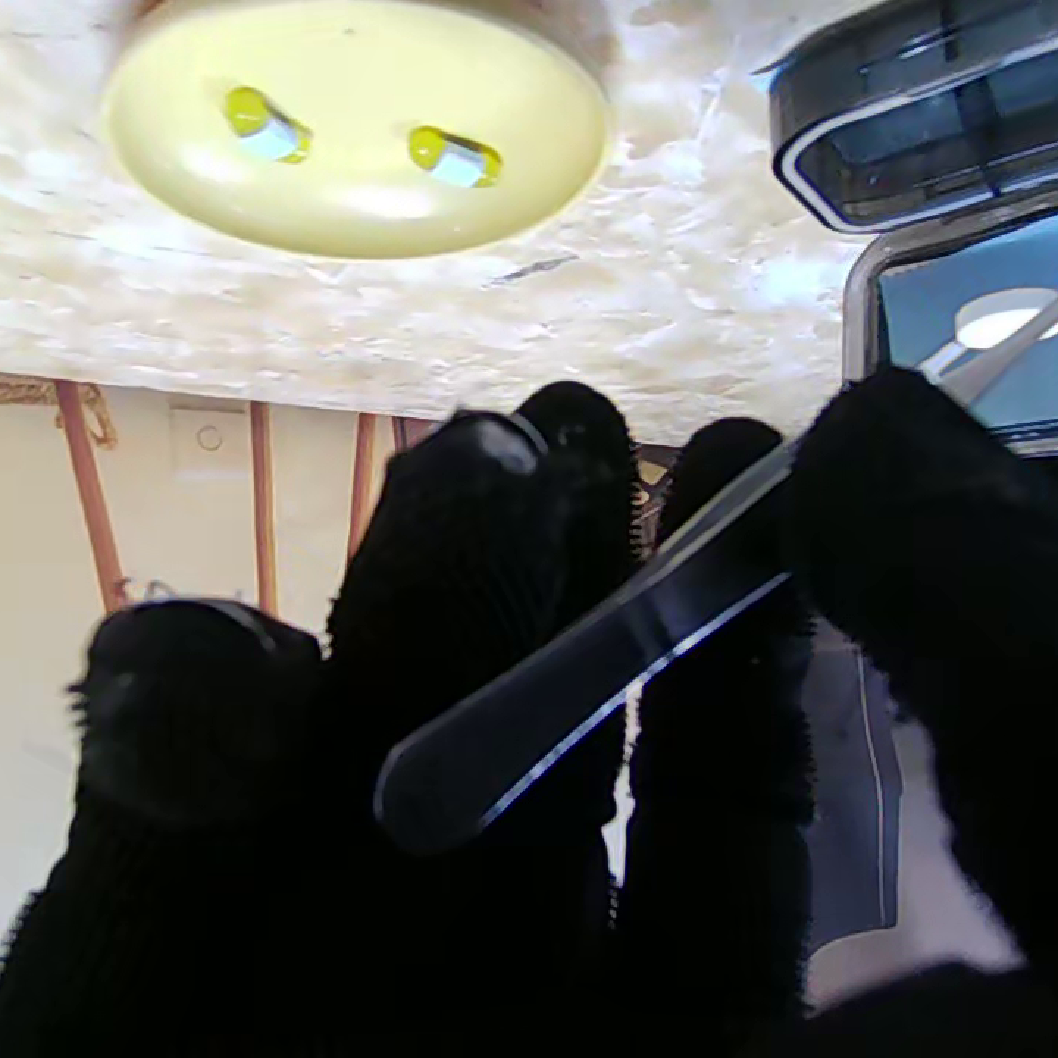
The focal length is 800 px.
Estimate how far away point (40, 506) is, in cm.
40.9
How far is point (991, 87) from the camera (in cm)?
15.8
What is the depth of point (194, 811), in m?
0.069
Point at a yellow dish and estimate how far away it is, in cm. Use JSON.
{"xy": [343, 127], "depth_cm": 17.7}
